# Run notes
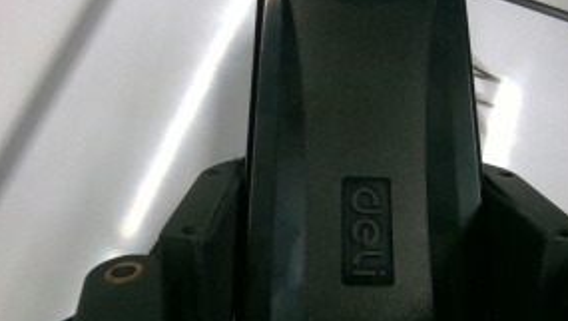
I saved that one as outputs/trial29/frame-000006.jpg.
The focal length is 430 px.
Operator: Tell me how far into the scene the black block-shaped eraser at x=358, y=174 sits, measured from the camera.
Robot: 8.0 cm.
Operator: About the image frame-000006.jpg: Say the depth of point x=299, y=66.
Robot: 8.7 cm.
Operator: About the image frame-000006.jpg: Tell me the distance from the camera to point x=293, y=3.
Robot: 9.1 cm.
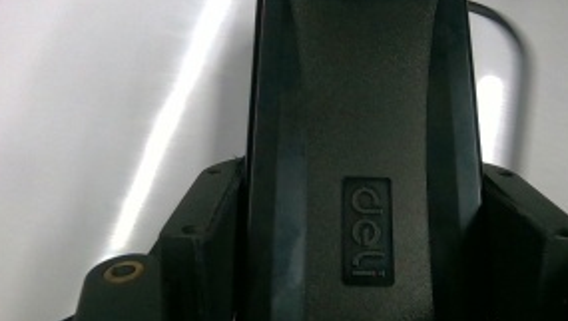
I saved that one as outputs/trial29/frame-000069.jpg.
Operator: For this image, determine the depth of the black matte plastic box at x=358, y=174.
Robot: 8.1 cm.
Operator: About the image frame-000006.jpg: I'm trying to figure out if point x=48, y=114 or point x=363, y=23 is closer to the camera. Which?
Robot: Point x=363, y=23.
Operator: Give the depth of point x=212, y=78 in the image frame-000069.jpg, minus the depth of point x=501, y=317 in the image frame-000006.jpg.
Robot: 5.4 cm.
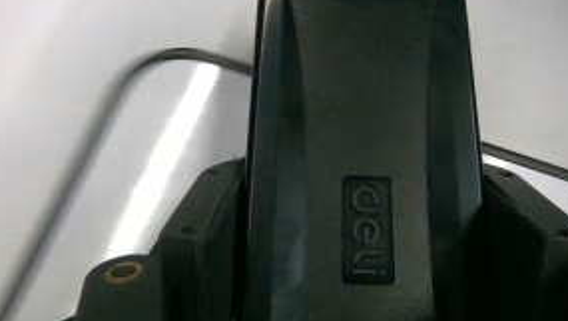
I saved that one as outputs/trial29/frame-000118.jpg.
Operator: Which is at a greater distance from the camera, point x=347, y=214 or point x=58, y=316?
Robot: Point x=58, y=316.
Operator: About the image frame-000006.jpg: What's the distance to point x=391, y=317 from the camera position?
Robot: 7.2 cm.
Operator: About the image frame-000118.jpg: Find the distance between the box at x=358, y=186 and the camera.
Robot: 8.0 cm.
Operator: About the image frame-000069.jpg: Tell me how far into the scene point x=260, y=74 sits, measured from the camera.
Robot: 8.8 cm.
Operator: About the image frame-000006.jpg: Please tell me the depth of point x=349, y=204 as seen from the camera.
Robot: 7.8 cm.
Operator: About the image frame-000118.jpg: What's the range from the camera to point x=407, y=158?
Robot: 8.1 cm.
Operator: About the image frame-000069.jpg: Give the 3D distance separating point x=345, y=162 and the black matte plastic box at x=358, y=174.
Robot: 0.3 cm.
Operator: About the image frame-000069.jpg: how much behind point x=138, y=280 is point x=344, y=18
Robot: 2.7 cm.
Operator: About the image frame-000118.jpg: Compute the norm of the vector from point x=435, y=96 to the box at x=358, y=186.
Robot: 2.5 cm.
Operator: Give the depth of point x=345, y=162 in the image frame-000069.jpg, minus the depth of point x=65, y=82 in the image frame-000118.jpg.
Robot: -5.3 cm.
